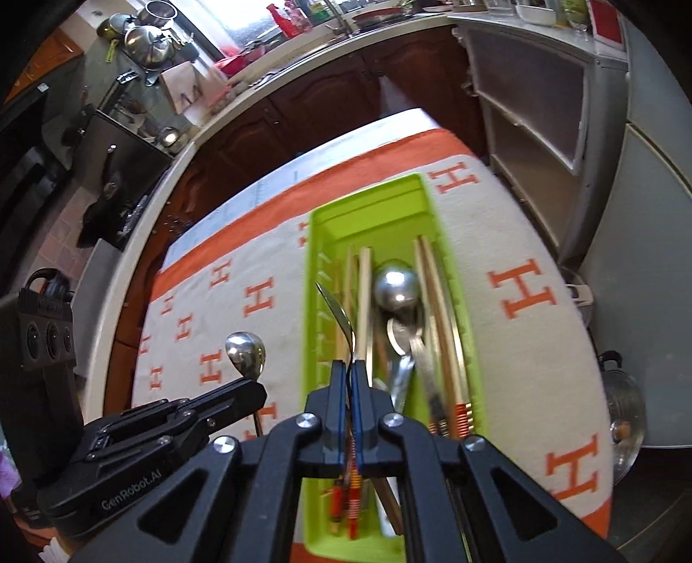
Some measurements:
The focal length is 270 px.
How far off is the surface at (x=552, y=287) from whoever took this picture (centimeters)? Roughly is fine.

16cm

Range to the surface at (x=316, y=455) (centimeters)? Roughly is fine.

7cm

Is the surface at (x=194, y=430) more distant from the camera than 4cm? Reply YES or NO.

YES

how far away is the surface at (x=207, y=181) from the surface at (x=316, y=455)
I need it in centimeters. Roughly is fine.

107cm

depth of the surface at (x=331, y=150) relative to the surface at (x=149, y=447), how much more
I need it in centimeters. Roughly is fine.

33cm

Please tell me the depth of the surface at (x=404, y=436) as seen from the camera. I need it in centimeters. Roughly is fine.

7cm

